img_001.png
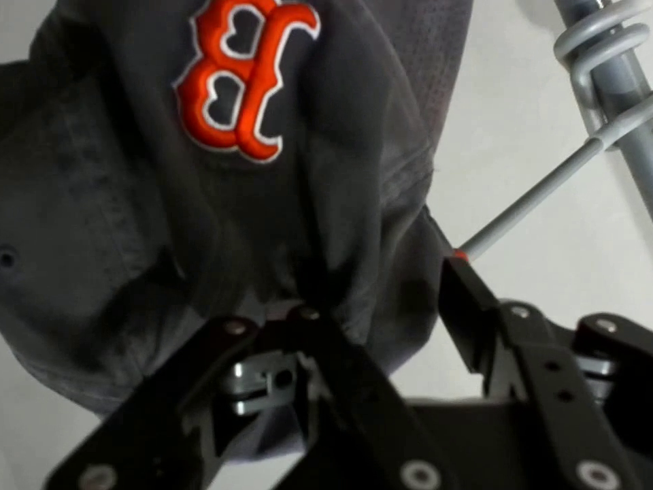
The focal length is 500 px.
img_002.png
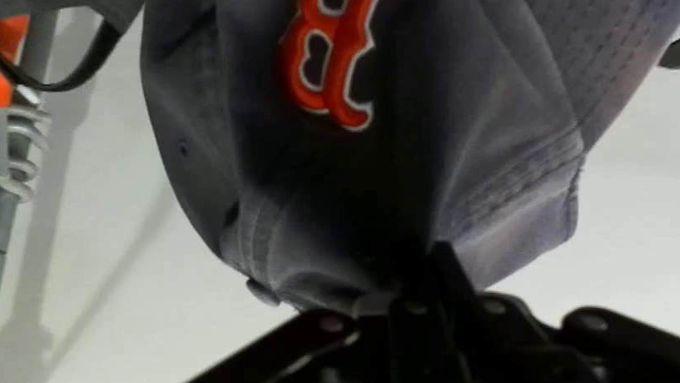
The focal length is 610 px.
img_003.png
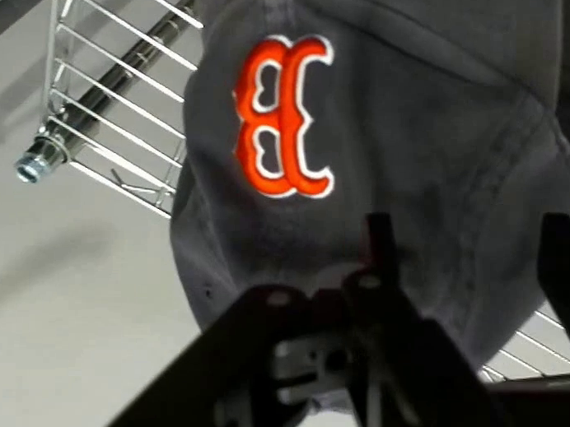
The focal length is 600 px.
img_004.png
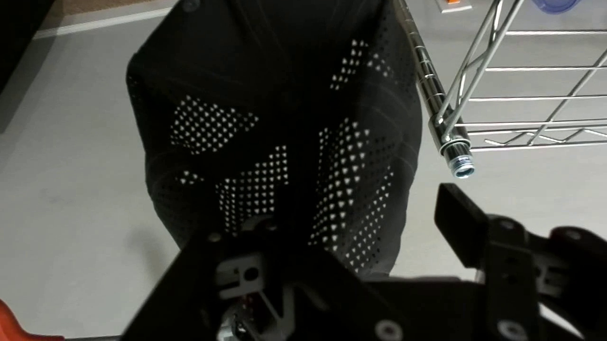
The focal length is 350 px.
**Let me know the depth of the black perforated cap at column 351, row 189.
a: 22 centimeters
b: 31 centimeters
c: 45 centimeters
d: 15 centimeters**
d

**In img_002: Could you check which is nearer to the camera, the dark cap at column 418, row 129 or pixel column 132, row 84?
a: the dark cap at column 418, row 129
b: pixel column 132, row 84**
a

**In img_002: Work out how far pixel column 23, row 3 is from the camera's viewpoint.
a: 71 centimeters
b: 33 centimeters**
b

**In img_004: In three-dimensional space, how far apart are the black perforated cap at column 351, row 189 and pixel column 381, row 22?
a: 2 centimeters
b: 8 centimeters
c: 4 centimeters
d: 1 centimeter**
b

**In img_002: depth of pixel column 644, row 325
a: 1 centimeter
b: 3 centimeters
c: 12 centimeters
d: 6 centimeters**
c

